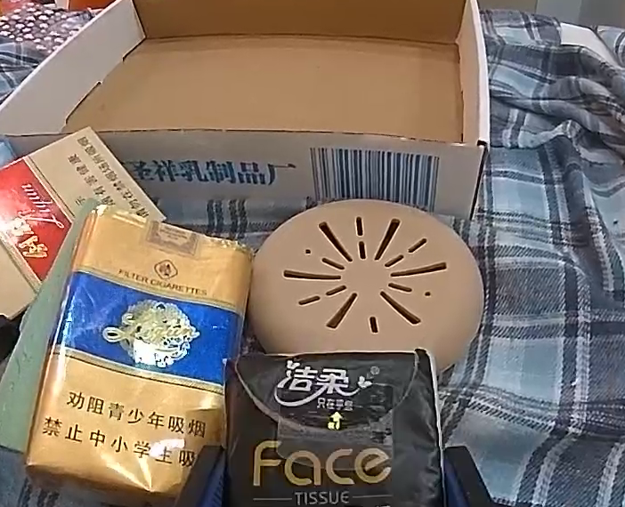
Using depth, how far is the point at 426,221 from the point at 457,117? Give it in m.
About 0.102m apart.

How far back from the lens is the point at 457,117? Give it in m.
It's 0.273m away.

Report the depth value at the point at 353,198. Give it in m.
I'd say 0.217m.

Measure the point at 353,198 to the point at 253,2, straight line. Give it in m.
Looks like 0.205m.

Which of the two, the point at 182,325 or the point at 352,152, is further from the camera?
That would be the point at 352,152.

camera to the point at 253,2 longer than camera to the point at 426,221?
Yes.

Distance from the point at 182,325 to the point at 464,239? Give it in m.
Roughly 0.109m in a straight line.

